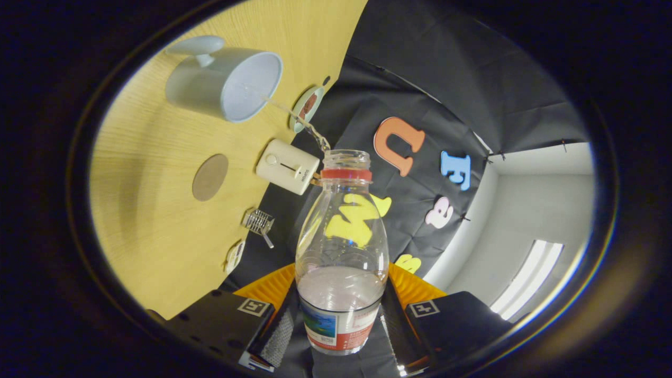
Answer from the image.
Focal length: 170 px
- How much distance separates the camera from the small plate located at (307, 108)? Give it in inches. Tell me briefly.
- 20.7in, roughly.
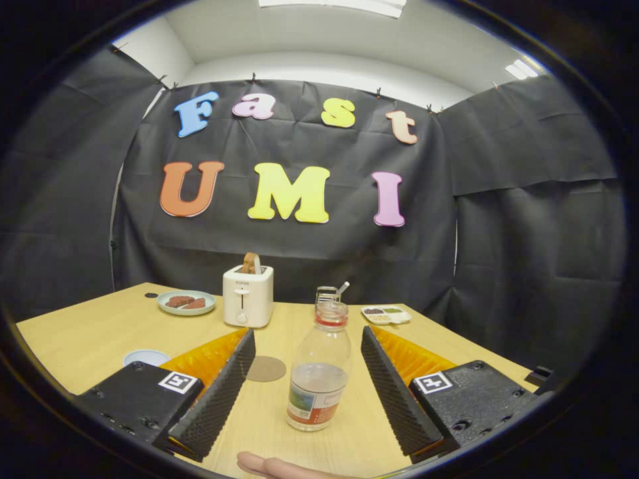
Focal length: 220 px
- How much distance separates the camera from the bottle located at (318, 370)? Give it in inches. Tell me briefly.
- 6.1in, roughly.
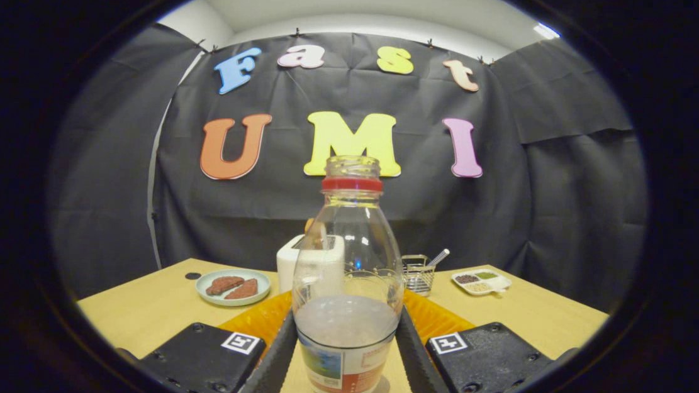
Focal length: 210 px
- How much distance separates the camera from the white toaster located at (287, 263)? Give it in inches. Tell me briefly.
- 11.9in, roughly.
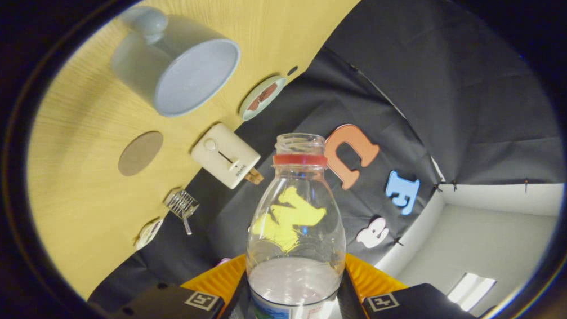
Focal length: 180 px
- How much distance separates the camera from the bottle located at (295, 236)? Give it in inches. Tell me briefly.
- 3.2in, roughly.
